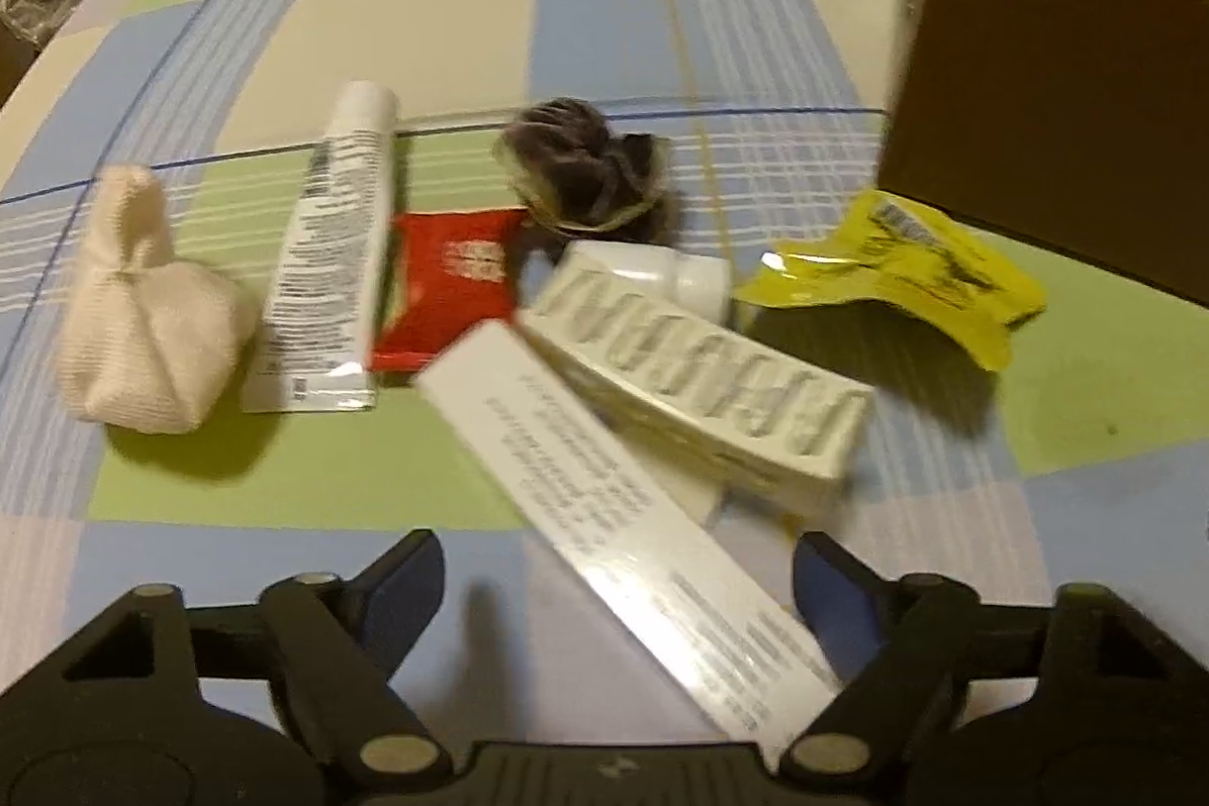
<question>Using pixel coordinates with the origin at the top-left corner, does the dark scrunchie near (584, 175) have a smaller x value than the white tube near (331, 259)?</question>
<answer>no</answer>
<question>If the dark scrunchie near (584, 175) tows the white tube near (331, 259) behind it, which way is the pair heading in the image, left or right?</question>
<answer>right</answer>
